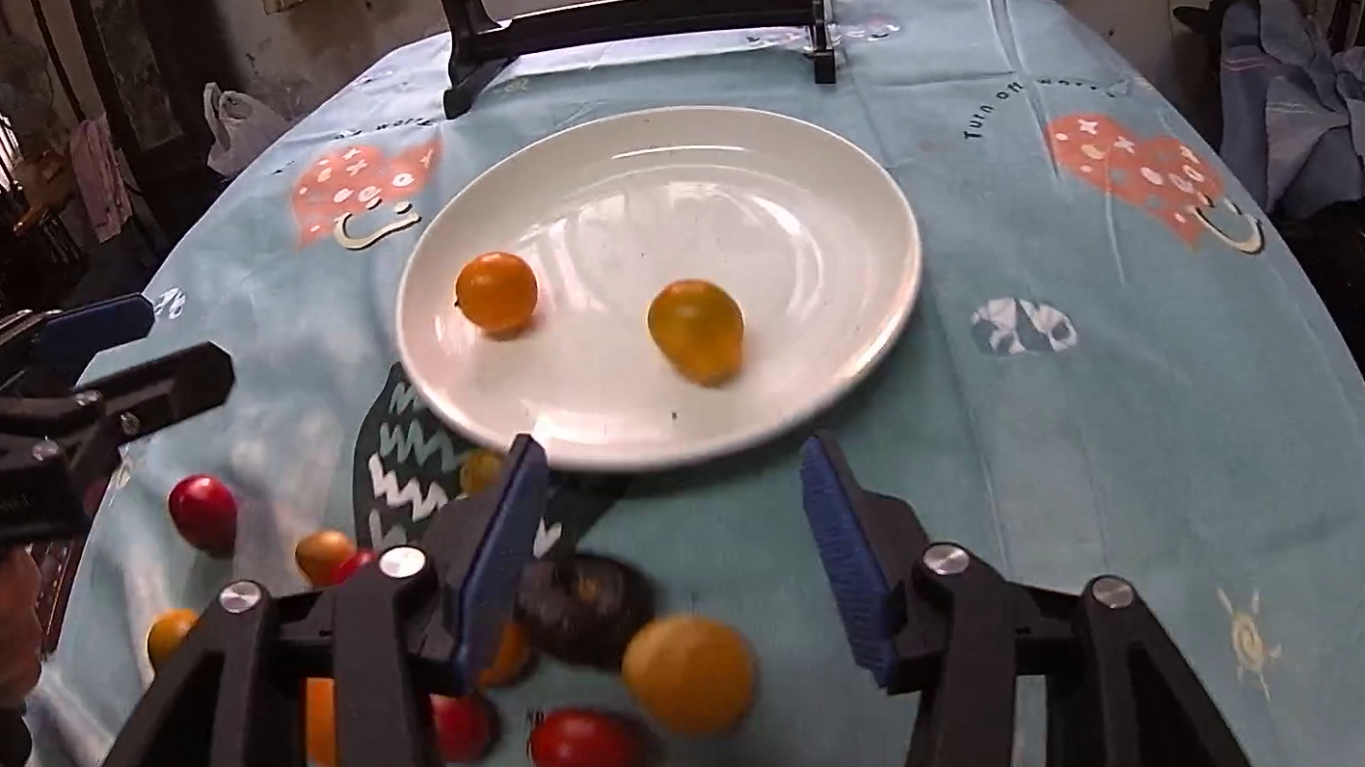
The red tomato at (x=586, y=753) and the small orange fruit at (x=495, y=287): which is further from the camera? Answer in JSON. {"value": "small orange fruit"}
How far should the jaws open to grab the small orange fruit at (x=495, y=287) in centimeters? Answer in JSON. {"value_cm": 4.2}
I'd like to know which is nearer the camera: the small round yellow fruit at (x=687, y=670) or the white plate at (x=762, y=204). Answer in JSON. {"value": "small round yellow fruit"}
